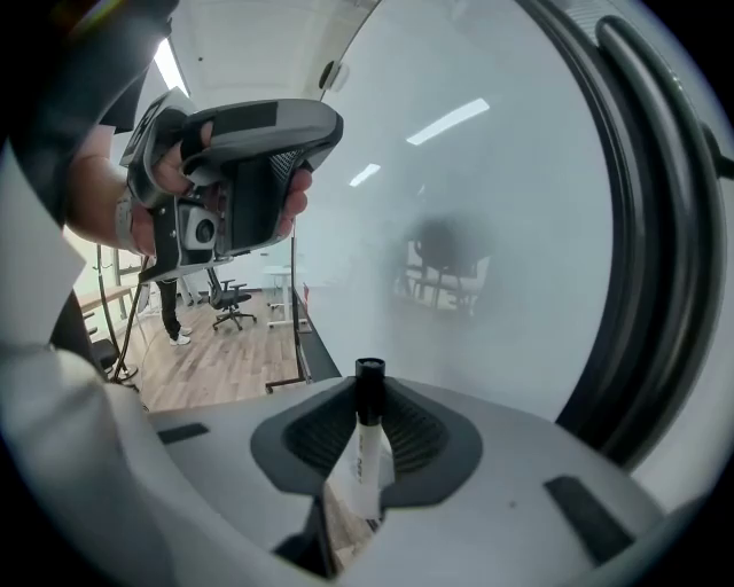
Query: How far is the wooden floor at x=218, y=357 from me, looking through this camera?
[a] 159.9 cm [b] 234.9 cm
Result: a
Query: does the camera sit more than 5 cm from the surface at x=479, y=232
[a] Yes [b] No
Result: a
Query: What's the straight distance from the office chair at x=229, y=299 over to the surface at x=382, y=171?
[a] 455.5 cm [b] 314.4 cm
Result: b
